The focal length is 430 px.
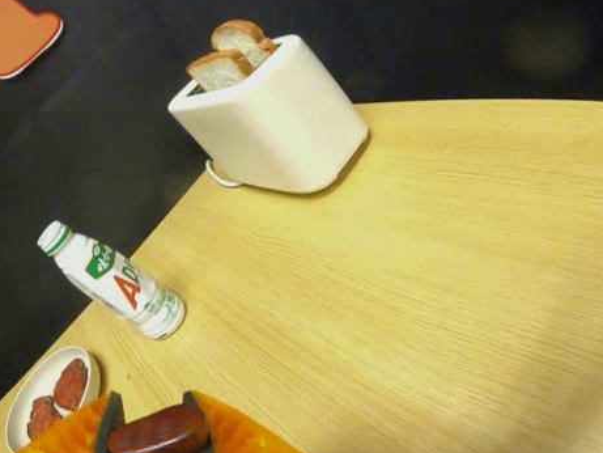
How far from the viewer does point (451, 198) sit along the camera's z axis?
1.102 ft

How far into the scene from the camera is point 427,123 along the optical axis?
1.354 ft

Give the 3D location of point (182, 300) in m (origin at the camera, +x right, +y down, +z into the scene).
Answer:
(-0.127, 0.093, 0.441)

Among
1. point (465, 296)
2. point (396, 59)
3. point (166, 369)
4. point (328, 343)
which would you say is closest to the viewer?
point (465, 296)

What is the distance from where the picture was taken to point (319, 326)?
12.95 inches

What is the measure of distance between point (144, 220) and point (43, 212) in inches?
7.25

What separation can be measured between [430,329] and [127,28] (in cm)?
70.5

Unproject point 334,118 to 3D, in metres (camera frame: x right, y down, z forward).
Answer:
(0.037, -0.116, 0.398)

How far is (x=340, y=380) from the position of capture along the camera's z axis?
0.282 meters

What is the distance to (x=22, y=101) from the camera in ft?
1.792

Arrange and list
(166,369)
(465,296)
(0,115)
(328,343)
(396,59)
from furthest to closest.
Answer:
(396,59) > (0,115) > (166,369) > (328,343) > (465,296)

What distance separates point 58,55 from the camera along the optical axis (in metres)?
0.565

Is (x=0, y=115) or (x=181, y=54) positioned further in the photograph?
(x=181, y=54)

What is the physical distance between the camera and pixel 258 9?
77.2cm

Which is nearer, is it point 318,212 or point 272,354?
point 272,354

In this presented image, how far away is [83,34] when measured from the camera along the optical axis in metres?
0.582

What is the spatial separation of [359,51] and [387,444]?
2.880 feet

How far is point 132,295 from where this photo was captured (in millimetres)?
385

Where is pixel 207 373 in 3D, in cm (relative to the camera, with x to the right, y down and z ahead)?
(-7.8, 15.3, 35.9)

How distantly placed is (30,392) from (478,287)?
583 millimetres

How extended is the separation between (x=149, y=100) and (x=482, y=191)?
59.1 centimetres

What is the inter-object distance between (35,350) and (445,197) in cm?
72.1
